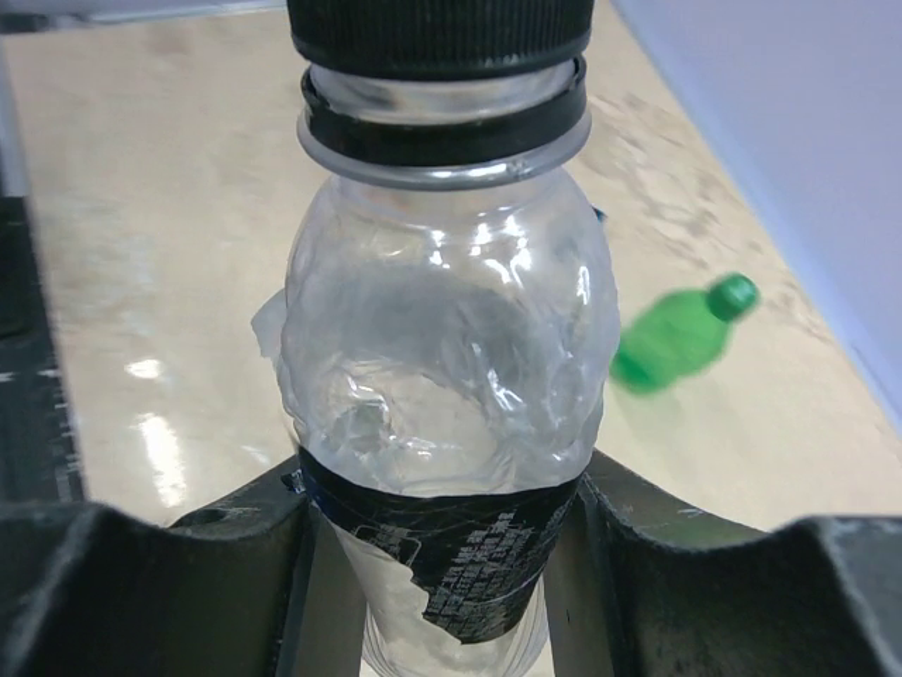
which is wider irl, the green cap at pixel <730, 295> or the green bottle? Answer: the green bottle
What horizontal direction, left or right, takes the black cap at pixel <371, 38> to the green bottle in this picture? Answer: right
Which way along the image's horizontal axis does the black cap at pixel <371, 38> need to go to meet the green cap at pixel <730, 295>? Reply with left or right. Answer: right
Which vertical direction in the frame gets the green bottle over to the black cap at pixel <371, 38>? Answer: up
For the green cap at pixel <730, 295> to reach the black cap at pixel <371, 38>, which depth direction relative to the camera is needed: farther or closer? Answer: closer
